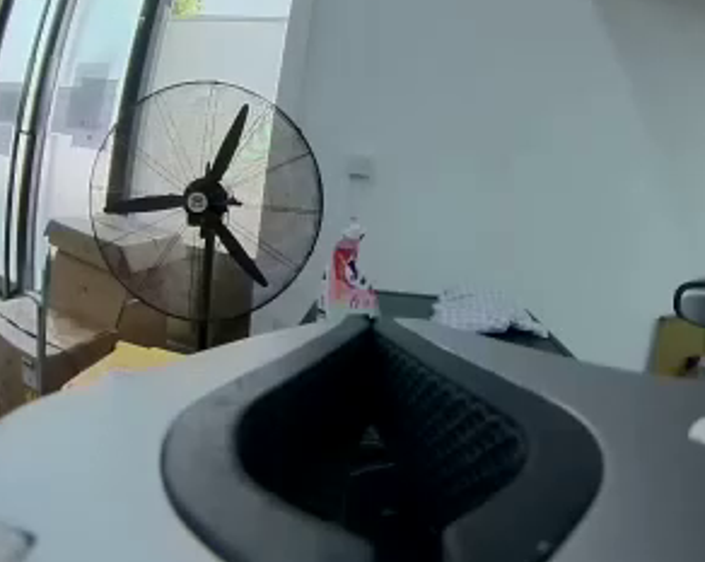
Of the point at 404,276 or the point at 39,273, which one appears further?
the point at 39,273

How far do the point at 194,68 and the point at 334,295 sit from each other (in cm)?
149.7

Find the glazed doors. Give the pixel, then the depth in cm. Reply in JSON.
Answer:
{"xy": [73, 56], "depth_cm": 153.7}

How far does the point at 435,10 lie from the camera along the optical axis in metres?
1.076

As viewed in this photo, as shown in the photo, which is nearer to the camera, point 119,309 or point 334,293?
point 334,293

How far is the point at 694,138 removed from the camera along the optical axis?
1107mm

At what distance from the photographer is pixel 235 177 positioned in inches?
43.68

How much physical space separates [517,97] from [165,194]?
1305mm

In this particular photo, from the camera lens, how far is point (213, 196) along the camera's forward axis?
1.082 metres

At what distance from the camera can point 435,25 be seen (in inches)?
43.06

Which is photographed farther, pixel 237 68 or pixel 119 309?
pixel 237 68

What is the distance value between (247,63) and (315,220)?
968 mm

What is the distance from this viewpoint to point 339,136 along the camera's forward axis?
125.8 cm

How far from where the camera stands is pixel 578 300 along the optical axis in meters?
1.344

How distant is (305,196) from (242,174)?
220 millimetres

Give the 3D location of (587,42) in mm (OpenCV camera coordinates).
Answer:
(943, -859, 1045)

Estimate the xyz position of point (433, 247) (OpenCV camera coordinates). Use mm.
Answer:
(297, -116, 1341)

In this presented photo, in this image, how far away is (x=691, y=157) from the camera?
113.2 cm
